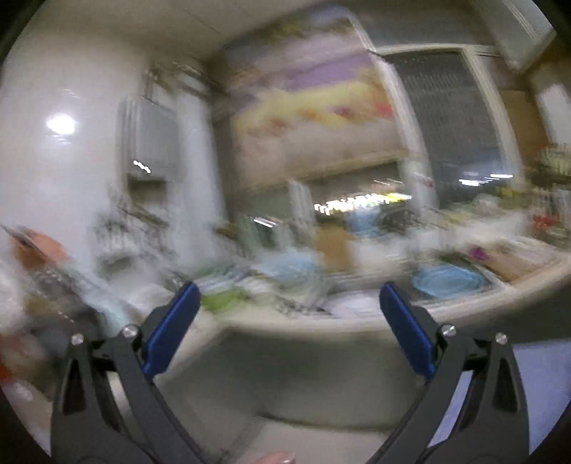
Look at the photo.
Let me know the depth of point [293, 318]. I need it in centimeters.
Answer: It's 79 centimeters away.
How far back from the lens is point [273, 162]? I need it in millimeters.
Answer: It's about 1310 millimeters away.
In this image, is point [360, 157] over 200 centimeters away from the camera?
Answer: no
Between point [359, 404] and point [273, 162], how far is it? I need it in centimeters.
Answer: Roughly 137 centimeters.
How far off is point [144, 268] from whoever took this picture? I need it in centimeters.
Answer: 99 centimeters.
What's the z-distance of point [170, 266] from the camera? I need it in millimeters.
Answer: It's roughly 1159 millimeters from the lens.
